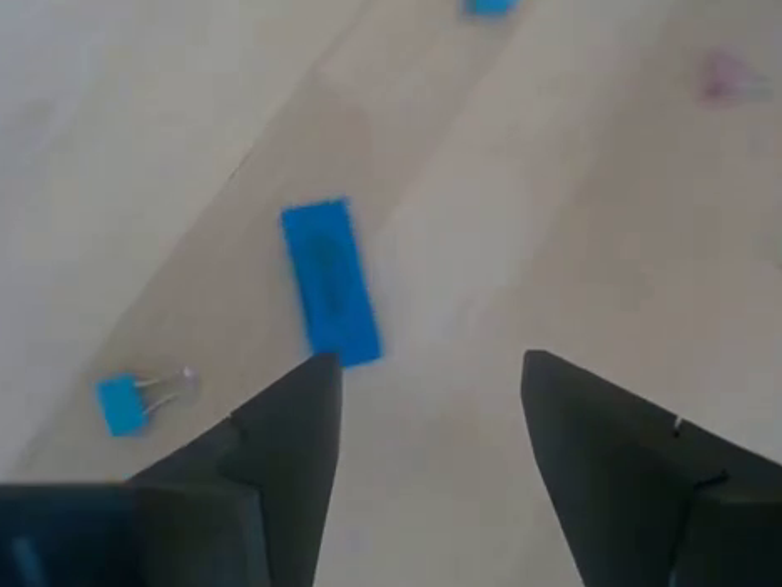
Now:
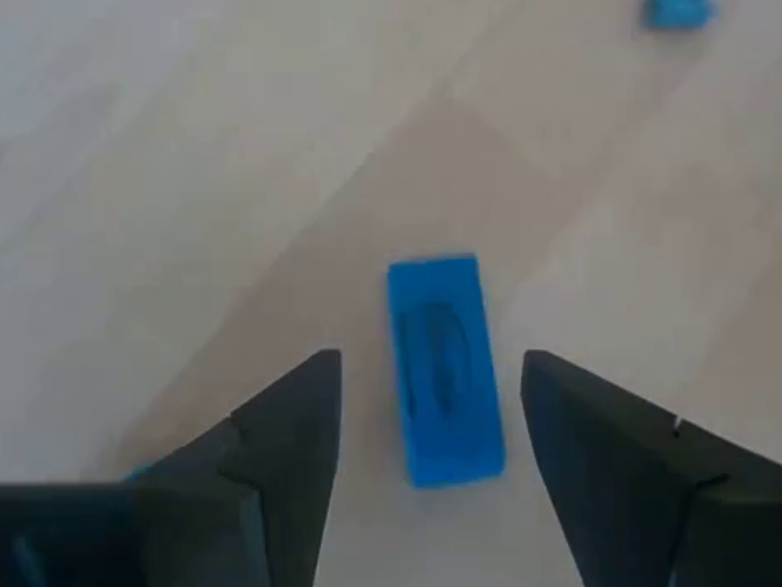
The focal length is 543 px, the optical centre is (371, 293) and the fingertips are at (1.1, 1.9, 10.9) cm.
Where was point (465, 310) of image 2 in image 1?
[340, 240]
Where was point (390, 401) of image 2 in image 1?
[292, 311]
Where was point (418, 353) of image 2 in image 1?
[307, 273]
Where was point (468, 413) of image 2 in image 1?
[350, 315]
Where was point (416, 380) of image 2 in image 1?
[310, 294]
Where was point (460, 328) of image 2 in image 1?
[339, 252]
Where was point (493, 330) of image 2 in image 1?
[363, 253]
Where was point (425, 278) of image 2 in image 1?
[309, 220]
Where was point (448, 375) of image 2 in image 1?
[334, 287]
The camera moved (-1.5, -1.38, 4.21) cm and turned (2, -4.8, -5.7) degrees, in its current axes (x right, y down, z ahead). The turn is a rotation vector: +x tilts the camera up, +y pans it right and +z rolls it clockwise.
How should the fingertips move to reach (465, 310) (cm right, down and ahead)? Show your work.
Same point in image 1: (340, 240)
Lens distortion: small
With the camera's turn undone = (340, 240) rotated by (-2, 4.8, 5.7) degrees = (390, 259)
Shift in x = 390 − 465 = -75 px
Pixels from centre = 390 − 371 = 19 px
Depth = (focal length × move right − pixels from centre × move ahead) ÷ shift = (543 × (-1.5) − 19 × 4.21) ÷ (-75) = (-814.5 − 79.99) ÷ (-75) = -894.49 ÷ (-75) = 11.9 cm
Right of the camera = (x − centre x) × depth ÷ focal length = (465 − 371) × 11.9 ÷ 543 = 2.1 cm
Down from the camera = (y − centre y) × depth ÷ focal length = (310 − 293) × 11.9 ÷ 543 = 0.4 cm
From the fingertips = (right, down, depth) − fingertips = (2.1, 0.4, 11.9) − (1.1, 1.9, 10.9) = (1.0, -1.5, 1.0) cm
Would the fingertips close on that exact spot? maybe
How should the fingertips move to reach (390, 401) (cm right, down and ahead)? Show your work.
Same point in image 1: (292, 311)
Lens distortion: small
With the camera's turn undone = (292, 311) rotated by (-2, 4.8, 5.7) degrees = (336, 324)
Shift in y = 324 − 401 = -77 px
Pixels from centre = 324 − 293 = 31 px
Depth = (focal length × move down − pixels from centre × move ahead) ÷ shift = (543 × (-1.38) − 31 × 4.21) ÷ (-77) = (-749.34 − 130.51) ÷ (-77) = -879.85 ÷ (-77) = 11.4 cm
Right of the camera = (x − centre x) × depth ÷ focal length = (390 − 371) × 11.4 ÷ 543 = 0.4 cm
Down from the camera = (y − centre y) × depth ÷ focal length = (401 − 293) × 11.4 ÷ 543 = 2.3 cm
From the fingertips = (right, down, depth) − fingertips = (0.4, 2.3, 11.4) − (1.1, 1.9, 10.9) = (-0.7, 0.4, 0.5) cm
Would the fingertips close on that exact spot? yes
